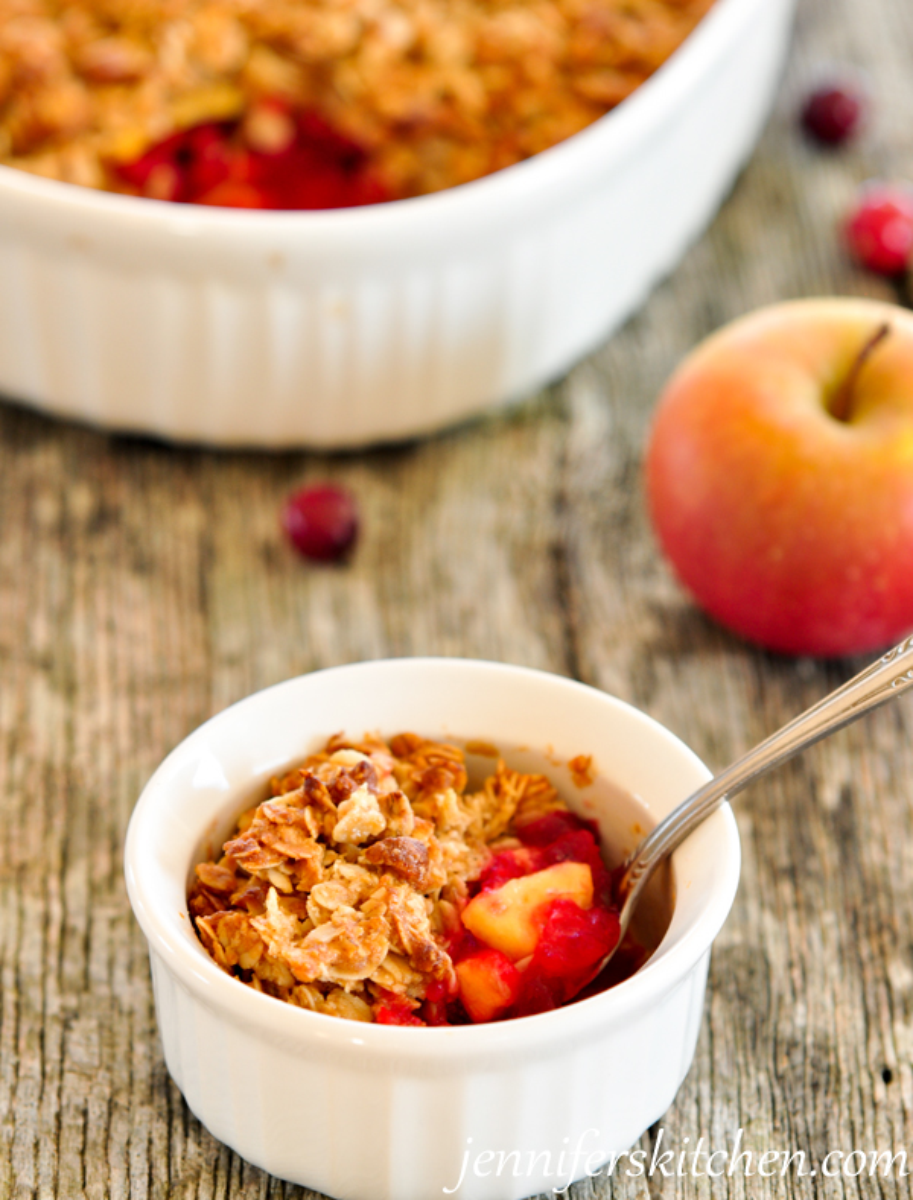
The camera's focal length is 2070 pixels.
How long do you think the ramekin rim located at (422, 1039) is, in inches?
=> Around 3.2 in long.
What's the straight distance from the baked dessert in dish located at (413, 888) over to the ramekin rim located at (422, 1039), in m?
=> ~0.031 m
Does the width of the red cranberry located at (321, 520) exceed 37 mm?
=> No.
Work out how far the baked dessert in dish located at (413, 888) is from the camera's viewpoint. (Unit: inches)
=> Depth: 12.0 in.
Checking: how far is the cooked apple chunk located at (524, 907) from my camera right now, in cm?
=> The cooked apple chunk located at (524, 907) sits about 30.7 cm away.
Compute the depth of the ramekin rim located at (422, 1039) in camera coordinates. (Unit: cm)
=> It's 27.9 cm away.
